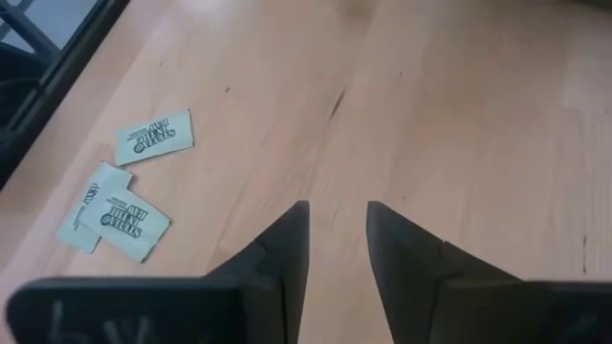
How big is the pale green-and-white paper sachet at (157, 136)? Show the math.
Actual size: about 6.1 cm
Endpoints: (117, 148), (190, 127)
Size in the image = sqrt((190 - 117)^2 + (148 - 127)^2) = 76 px
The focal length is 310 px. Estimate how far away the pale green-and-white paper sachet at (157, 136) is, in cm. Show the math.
Depth = focal length * actual size / size in the image = 310 * 6.1 / 76 = 24.9 cm
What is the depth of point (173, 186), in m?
0.22
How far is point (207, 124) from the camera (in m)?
0.24
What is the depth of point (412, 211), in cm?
19.6
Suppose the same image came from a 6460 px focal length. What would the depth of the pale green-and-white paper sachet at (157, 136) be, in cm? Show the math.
Depth = focal length * actual size / size in the image = 6460 * 6.1 / 76 = 518.5 cm
